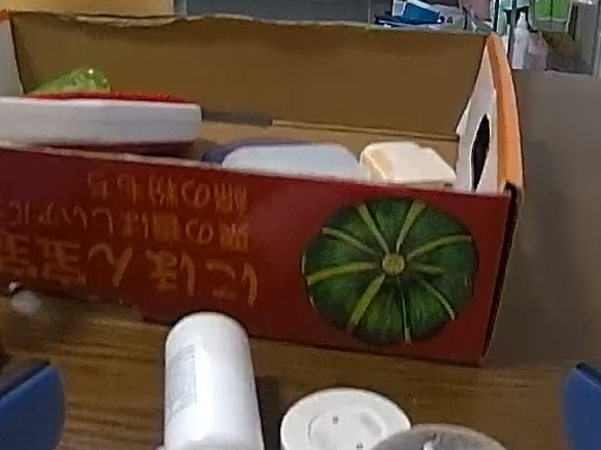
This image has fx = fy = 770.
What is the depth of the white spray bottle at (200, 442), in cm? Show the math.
Real size ~ 2.8 cm
Opposite edges: (163, 441), (264, 445)
Size in pixels = sqrt((264 - 163)**2 + (445 - 441)**2) = 101 px
Distance from the camera = focal length * real size / size in pixels = 770 * 2.8 / 101 = 21.3 cm
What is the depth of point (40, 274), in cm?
28.7
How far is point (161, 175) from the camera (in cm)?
25.5
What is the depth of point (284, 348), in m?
0.277
